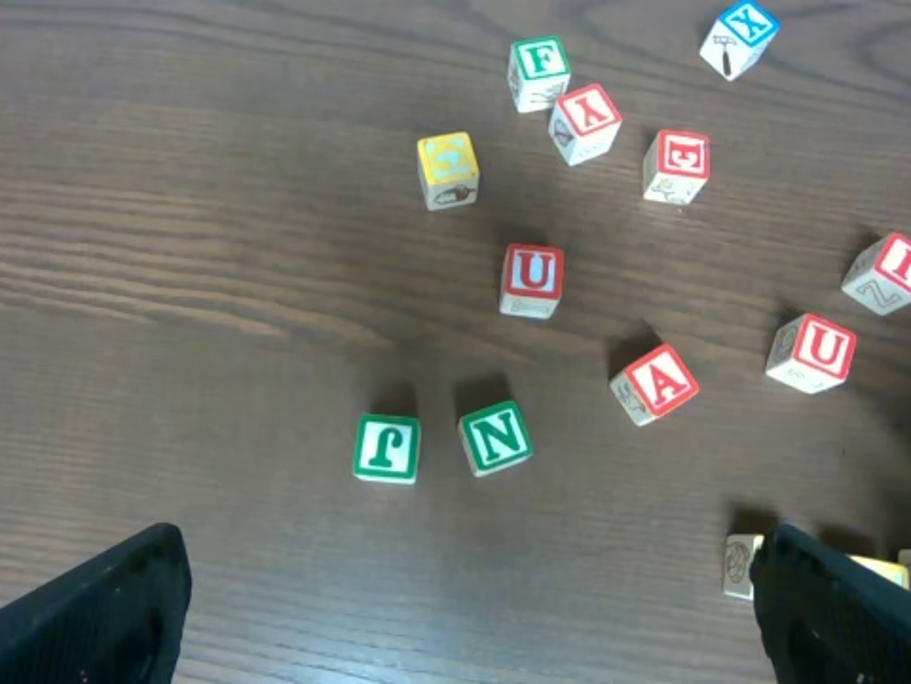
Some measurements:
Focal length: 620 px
Query: A vertical partition drawn in the image halfway between the red-faced cube at <653, 386> and the green-lettered cube at <388, 437> splits the picture in two. Which part holds the red-faced cube at <653, 386>: left or right?
Result: Right
Query: From the camera's view, does putting your hand on the left side of the green-lettered cube at <388, 437> and pushing move the green-lettered cube at <388, 437> toward the red-faced cube at <653, 386>?
Result: Yes
